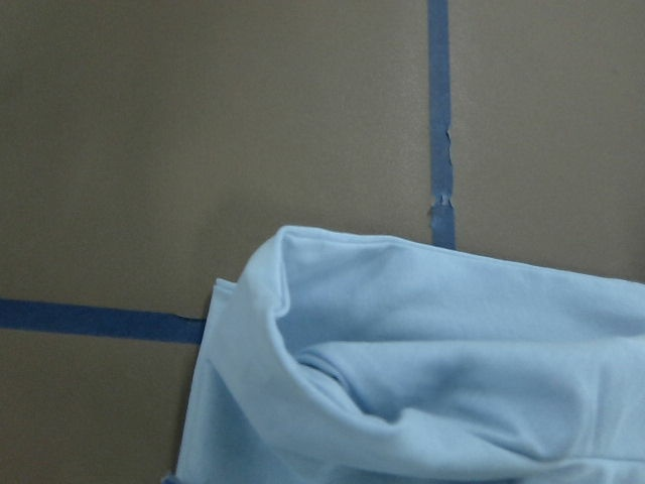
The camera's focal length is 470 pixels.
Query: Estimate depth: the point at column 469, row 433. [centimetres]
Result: Approximately 16.1 centimetres.
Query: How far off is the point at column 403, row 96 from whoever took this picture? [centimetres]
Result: Close to 20.4 centimetres.
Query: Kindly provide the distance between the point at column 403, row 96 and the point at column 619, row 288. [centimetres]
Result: My estimate is 12.0 centimetres.
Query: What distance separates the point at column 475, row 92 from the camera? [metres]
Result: Around 0.209 metres.
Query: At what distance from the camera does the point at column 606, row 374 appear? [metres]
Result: 0.171 metres or so.
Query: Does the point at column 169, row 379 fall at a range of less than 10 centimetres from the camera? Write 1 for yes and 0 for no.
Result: 0
